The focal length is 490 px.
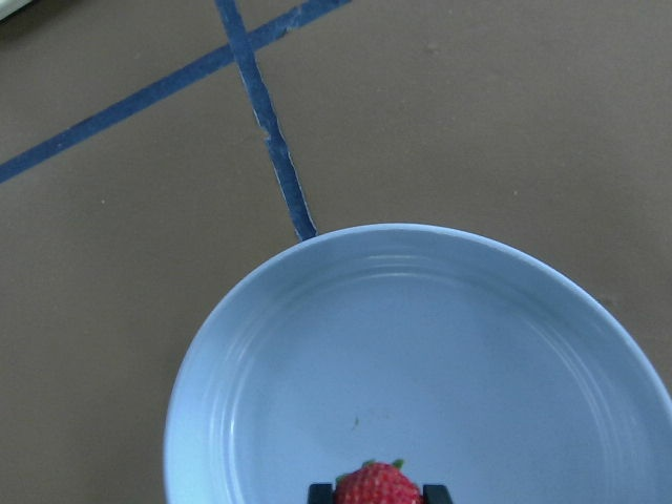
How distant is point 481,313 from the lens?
0.196 m

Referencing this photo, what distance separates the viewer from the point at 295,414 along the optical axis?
0.717 ft

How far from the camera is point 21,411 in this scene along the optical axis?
0.865 ft

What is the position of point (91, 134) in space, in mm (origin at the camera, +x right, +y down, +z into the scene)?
(-128, -60, 253)

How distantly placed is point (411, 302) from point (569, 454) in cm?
8.4

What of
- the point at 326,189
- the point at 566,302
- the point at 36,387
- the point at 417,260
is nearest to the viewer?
the point at 566,302

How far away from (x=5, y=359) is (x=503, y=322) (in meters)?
0.261

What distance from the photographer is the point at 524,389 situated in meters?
0.193

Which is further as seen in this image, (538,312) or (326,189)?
(326,189)

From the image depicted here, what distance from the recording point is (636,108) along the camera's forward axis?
187 millimetres

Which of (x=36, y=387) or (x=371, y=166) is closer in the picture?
(x=371, y=166)

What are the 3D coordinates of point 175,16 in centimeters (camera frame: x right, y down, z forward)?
(-8.0, -11.6, 24.0)

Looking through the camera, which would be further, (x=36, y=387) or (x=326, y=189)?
(x=36, y=387)

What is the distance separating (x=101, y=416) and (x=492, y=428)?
19.3cm

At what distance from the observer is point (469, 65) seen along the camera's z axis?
20.3 cm

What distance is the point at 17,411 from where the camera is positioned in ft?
0.867

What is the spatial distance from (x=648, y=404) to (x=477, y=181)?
0.102 meters

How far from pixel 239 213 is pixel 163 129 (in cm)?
6.0

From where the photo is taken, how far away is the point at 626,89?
0.616ft

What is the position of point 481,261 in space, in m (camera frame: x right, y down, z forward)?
(0.054, 0.004, 0.183)

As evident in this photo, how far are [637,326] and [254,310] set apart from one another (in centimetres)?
15.3

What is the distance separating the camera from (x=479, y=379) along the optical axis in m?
0.198

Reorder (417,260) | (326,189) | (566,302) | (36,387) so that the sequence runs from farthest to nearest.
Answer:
(36,387)
(326,189)
(417,260)
(566,302)
